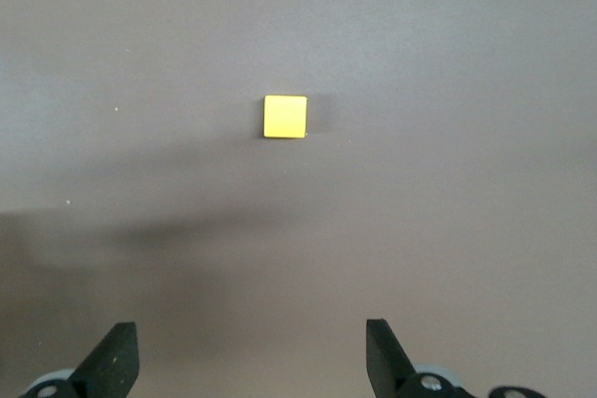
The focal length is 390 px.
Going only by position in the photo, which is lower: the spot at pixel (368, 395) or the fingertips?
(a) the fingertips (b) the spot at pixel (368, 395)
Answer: (b) the spot at pixel (368, 395)
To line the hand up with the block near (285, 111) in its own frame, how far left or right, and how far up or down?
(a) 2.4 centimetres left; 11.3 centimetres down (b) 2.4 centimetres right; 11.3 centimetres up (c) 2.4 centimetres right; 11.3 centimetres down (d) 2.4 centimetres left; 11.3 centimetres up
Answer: (b) 2.4 centimetres right; 11.3 centimetres up
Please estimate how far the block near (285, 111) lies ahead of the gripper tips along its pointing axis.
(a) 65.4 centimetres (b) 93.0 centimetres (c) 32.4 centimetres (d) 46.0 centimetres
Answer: (c) 32.4 centimetres
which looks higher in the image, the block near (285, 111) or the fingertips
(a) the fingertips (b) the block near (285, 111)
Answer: (b) the block near (285, 111)
